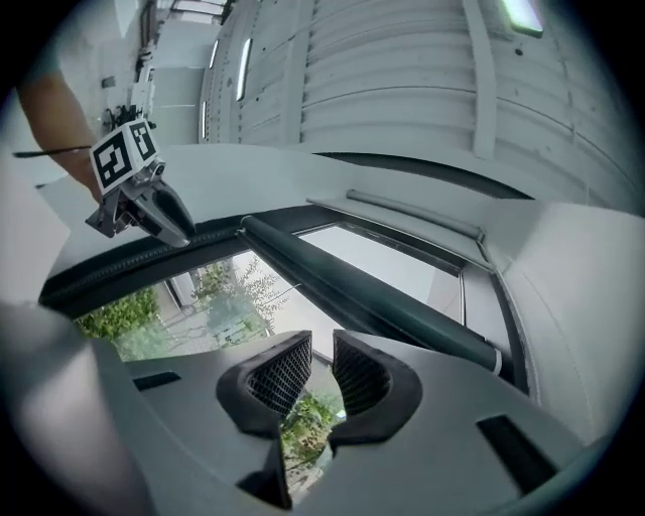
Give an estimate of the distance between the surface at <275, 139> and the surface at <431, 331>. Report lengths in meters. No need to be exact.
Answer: 2.39 m
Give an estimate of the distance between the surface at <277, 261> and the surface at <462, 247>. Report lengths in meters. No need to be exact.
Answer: 0.55 m
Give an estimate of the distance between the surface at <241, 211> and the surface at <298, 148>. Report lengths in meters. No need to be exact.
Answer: 1.17 m
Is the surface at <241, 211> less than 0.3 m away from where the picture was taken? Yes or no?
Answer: no
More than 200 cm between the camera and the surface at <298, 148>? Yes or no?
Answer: no
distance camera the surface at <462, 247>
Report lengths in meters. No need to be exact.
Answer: 0.38 m
